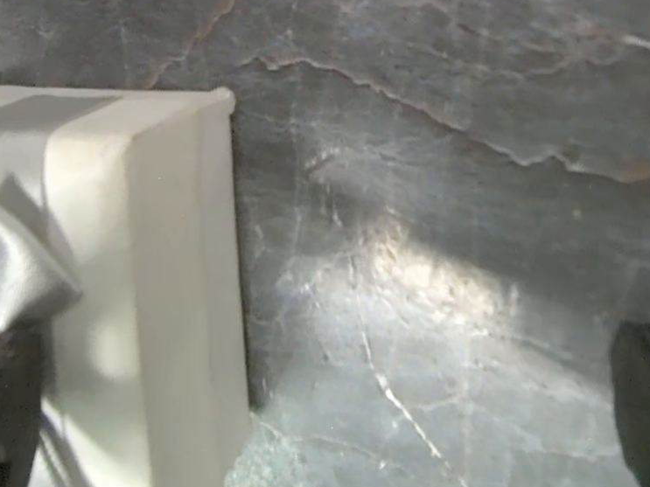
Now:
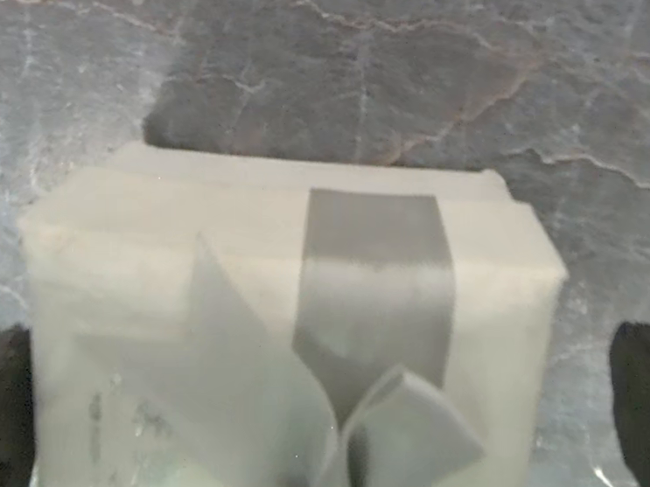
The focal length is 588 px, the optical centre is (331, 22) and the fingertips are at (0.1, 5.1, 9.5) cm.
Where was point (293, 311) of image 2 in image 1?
out of view
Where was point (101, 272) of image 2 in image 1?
out of view
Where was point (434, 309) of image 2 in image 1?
[31, 165]
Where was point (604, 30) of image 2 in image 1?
out of view
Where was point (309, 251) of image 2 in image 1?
out of view
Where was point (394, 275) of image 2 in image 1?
[7, 139]
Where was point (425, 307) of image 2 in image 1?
[24, 163]
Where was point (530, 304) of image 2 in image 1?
[99, 163]
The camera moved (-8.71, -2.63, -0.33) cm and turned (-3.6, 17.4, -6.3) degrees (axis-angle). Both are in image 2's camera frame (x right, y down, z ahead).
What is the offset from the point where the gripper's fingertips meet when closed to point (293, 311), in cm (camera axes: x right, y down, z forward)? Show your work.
Match in image 1: out of view, so can't triangulate
Depth by eye ≈ 7.7 cm
Right of the camera ≈ -0.5 cm
Down from the camera ≈ 3.5 cm
Offset = (right, down, depth) - fingertips = (-0.5, 3.5, 7.7) - (0.1, 5.1, 9.5) = (-0.6, -1.6, -1.8) cm
Between the fingers? no
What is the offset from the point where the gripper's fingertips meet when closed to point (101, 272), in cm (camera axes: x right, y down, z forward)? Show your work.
Match in image 1: out of view, so can't triangulate
Depth by eye ≈ 7.6 cm
Right of the camera ≈ -3.0 cm
Down from the camera ≈ 3.0 cm
Offset = (right, down, depth) - fingertips = (-3.0, 3.0, 7.6) - (0.1, 5.1, 9.5) = (-3.1, -2.1, -1.9) cm
Between the fingers? no
